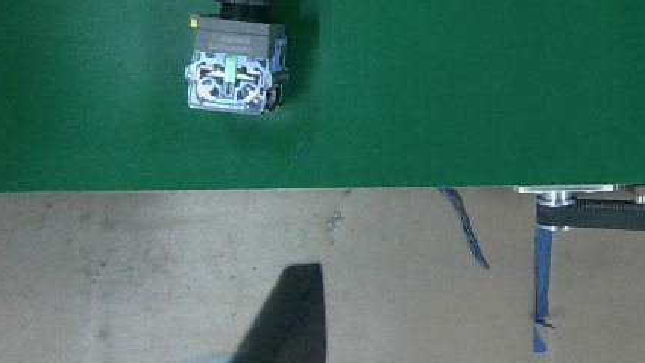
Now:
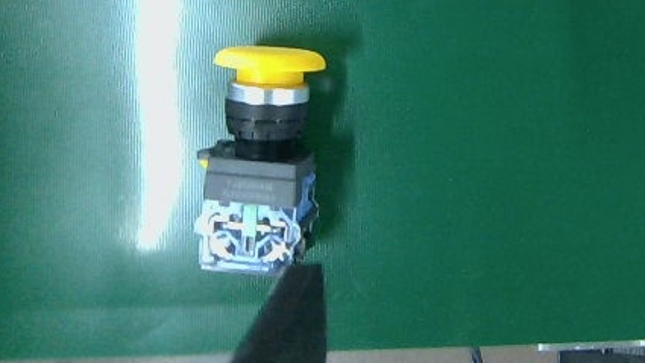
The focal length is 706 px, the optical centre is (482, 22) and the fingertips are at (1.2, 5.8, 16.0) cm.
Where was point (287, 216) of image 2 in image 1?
[261, 66]
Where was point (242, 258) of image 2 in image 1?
[223, 100]
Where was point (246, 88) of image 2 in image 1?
out of view
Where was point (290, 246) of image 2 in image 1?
[263, 91]
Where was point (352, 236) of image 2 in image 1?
[317, 97]
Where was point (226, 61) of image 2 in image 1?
out of view
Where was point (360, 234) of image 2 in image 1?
[324, 95]
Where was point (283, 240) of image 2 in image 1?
[257, 86]
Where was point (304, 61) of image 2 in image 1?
out of view
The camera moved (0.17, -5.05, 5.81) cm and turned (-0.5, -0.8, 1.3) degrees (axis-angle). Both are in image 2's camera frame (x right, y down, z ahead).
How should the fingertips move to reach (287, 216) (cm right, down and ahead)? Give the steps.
Same point in image 1: (261, 66)
Lens distortion: small
With the camera's turn undone = (261, 66) rotated by (0.5, 0.8, -1.3) degrees = (273, 65)
Disparity in y = 65 - 216 = -151 px
Pixels from centre = 65 - 22 = 43 px
Depth = (focal length · move down - pixels from centre · move ahead) / disparity = (706 · (-5.05) - 43 · 5.81) / (-151) = (-3565.3 - 249.83) / (-151) = -3815.13 / (-151) = 25.3 cm
Right of the camera = (x - centre x) · depth / focal length = (287 - 482) · 25.3 / 706 = -7.0 cm
Down from the camera = (y - centre y) · depth / focal length = (216 - 22) · 25.3 / 706 = 7.0 cm
From the fingertips = (right, down, depth) - fingertips = (-7.0, 7.0, 25.3) - (1.2, 5.8, 16.0) = (-8.2, 1.2, 9.3) cm
Between the fingers? no
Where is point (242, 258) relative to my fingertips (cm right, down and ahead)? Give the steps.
Same point in image 1: (223, 100)
Lens distortion: small
With the camera's turn undone = (223, 100) rotated by (0.5, 0.8, -1.3) degrees = (236, 99)
Disparity in y = 99 - 258 = -159 px
Pixels from centre = 99 - 22 = 77 px
Depth = (focal length · move down - pixels from centre · move ahead) / disparity = (706 · (-5.05) - 77 · 5.81) / (-159) = (-3565.3 - 447.37) / (-159) = -4012.67 / (-159) = 25.2 cm
Right of the camera = (x - centre x) · depth / focal length = (242 - 482) · 25.2 / 706 = -8.6 cm
Down from the camera = (y - centre y) · depth / focal length = (258 - 22) · 25.2 / 706 = 8.4 cm
From the fingertips = (right, down, depth) - fingertips = (-8.6, 8.4, 25.2) - (1.2, 5.8, 16.0) = (-9.8, 2.6, 9.2) cm
Between the fingers? no
